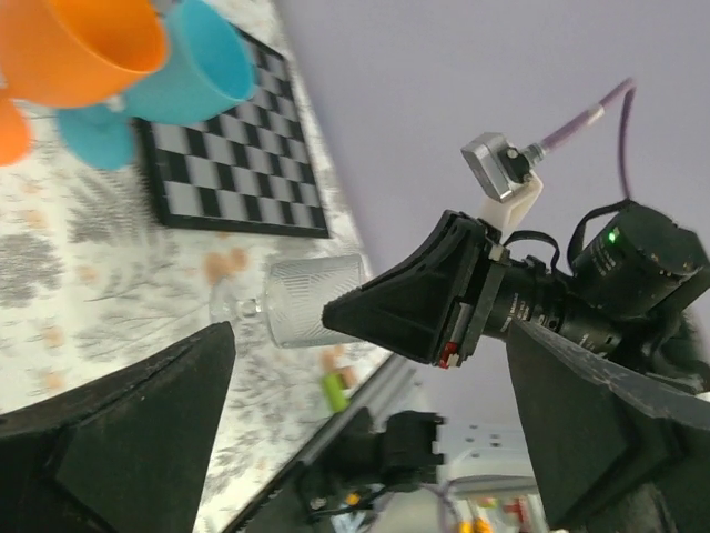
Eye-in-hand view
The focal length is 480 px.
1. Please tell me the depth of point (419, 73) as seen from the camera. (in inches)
31.6in
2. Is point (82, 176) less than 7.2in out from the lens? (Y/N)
N
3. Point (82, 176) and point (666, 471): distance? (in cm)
49.1cm
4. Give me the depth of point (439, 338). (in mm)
319mm
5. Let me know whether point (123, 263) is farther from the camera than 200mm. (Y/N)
Y
